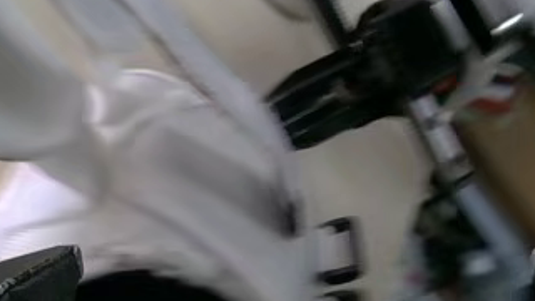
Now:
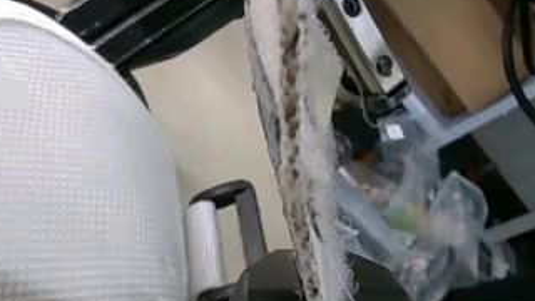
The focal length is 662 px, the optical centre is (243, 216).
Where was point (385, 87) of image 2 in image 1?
[449, 172]
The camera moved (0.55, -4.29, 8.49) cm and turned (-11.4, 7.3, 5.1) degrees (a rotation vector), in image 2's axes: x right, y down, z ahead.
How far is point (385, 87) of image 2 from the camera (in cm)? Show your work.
In image 1: (449, 172)
Lens distortion: small
With the camera's turn undone = (449, 172) rotated by (11.4, -7.3, -5.1) degrees = (354, 25)
Parallax in y = 25 − 87 = -62 px
Pixels from centre = 25 − 216 = -191 px
Depth = (focal length × move down − pixels from centre × move ahead) ÷ parallax = (662 × (-4.29) − (-191) × 8.49) ÷ (-62) = (-2839.98 − (-1621.59)) ÷ (-62) = -1218.39 ÷ (-62) = 19.7 cm
